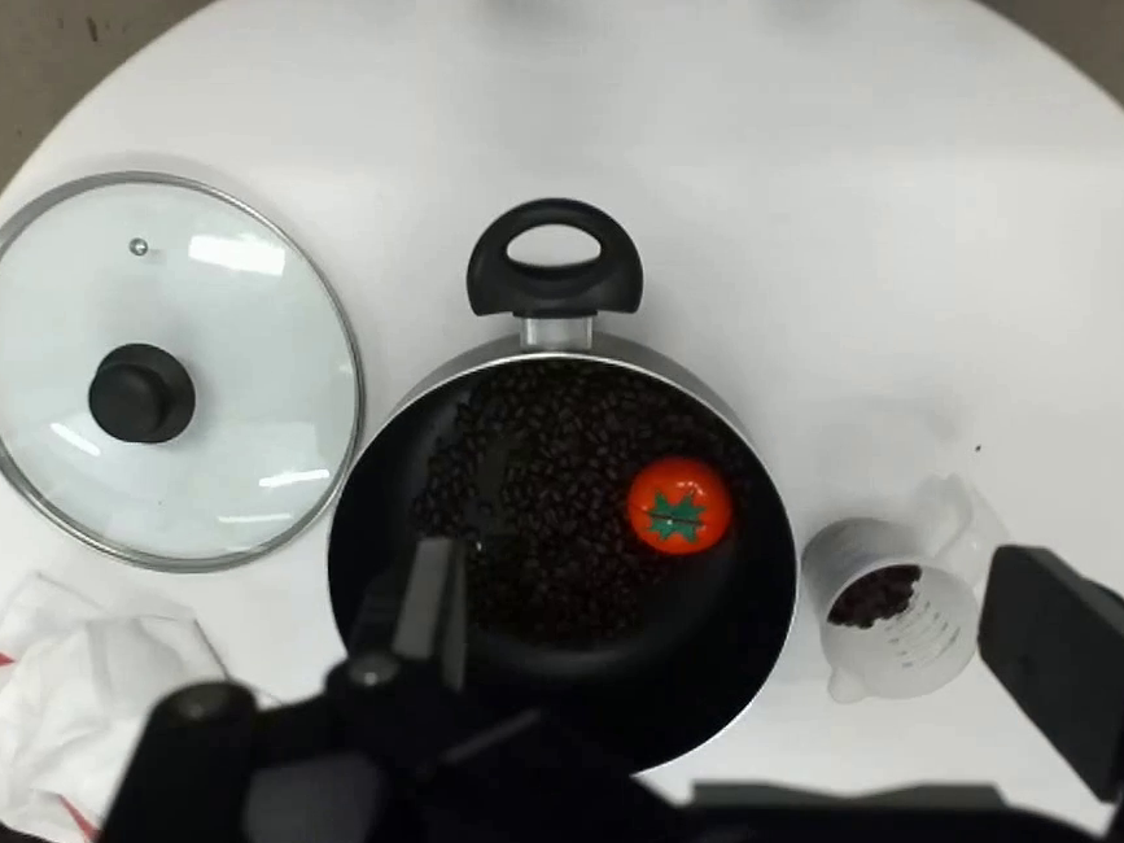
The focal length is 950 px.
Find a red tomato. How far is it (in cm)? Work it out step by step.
Location: (679, 506)
Opposite edges: (626, 506), (731, 506)
Apparent size = 731 - 626 = 105 px
Actual size ≈ 6.1 cm
Depth = focal length × actual size / apparent size = 950 × 6.1 / 105 = 55.2 cm
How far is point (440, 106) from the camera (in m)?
0.529
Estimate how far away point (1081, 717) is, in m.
0.134
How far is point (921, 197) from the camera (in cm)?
51.8
